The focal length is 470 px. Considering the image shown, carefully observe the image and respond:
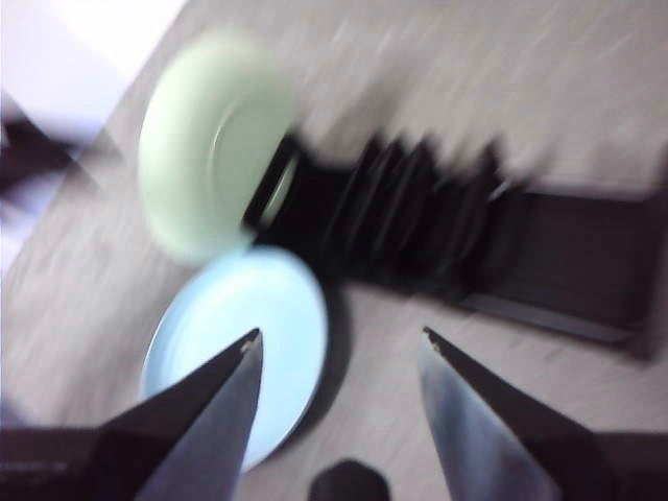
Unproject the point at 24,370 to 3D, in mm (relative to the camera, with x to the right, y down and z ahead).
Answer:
(-405, 154, 601)

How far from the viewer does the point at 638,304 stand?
0.886 feet

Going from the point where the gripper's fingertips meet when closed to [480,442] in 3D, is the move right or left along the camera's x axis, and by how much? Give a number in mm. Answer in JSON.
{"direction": "right", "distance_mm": 27}

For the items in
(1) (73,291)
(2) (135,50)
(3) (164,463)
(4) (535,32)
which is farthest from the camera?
(2) (135,50)

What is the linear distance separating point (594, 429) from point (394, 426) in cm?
13.0

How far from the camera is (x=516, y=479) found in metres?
0.078

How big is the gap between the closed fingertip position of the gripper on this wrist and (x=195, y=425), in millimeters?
57

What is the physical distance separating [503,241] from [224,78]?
0.791 ft

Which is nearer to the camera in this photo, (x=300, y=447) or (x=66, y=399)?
(x=300, y=447)

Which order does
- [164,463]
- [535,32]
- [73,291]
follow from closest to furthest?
[164,463], [535,32], [73,291]

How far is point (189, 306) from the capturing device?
0.490 metres

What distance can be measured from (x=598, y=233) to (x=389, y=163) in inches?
6.10

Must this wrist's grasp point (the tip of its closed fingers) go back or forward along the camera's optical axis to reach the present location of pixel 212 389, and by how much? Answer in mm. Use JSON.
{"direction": "back", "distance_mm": 41}

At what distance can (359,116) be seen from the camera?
51.2 centimetres

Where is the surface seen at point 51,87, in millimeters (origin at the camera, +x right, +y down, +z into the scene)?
(-505, -282, 821)

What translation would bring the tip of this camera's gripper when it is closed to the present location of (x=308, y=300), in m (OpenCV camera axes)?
(-0.030, 0.020, 0.285)

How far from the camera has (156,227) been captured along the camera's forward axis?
0.353 m

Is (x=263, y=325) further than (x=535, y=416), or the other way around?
(x=263, y=325)

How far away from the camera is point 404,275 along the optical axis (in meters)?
0.370

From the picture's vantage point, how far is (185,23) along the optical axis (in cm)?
84.9

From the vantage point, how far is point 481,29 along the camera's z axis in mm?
483

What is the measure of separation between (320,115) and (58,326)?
16.90 inches

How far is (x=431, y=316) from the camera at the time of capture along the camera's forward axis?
36.9 cm

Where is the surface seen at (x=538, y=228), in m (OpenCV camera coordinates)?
(0.146, -0.016, 0.353)

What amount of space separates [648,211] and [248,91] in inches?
11.61

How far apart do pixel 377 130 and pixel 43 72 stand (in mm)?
659

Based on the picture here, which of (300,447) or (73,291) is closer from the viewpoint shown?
(300,447)
